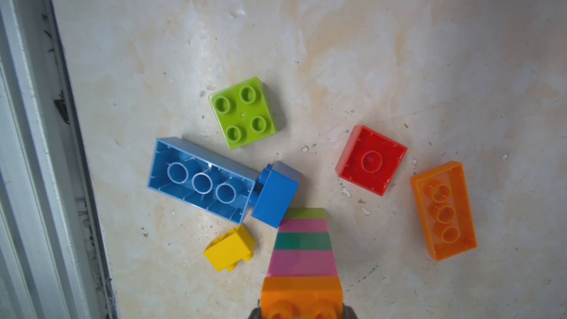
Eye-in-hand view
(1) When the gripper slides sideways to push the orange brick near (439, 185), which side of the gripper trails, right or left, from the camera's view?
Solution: Left.
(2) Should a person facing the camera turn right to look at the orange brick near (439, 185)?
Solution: No.
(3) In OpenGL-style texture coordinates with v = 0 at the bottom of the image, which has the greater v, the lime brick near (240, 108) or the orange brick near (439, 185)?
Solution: The lime brick.
